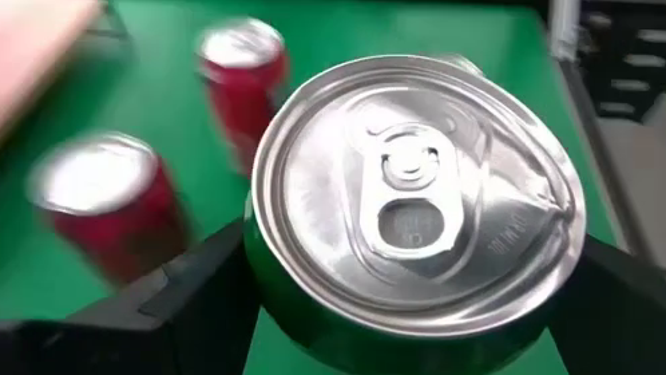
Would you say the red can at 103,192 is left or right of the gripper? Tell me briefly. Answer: My answer: left.
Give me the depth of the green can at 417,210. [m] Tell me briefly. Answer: Approximately 0.070 meters.
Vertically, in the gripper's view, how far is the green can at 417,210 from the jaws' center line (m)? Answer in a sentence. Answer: Nudge it 0.023 meters up.
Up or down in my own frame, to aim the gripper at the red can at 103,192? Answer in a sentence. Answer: Move the gripper down.
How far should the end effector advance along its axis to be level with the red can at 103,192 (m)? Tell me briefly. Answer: 0.100 meters or so.
